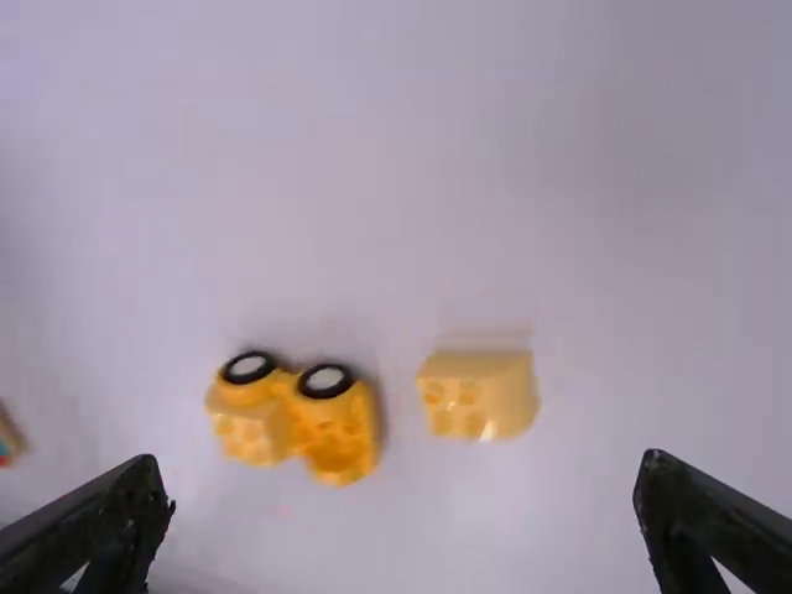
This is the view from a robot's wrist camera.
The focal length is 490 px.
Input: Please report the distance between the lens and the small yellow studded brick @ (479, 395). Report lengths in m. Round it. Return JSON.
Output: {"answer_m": 0.20}
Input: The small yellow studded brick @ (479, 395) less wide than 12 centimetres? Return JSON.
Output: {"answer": true}
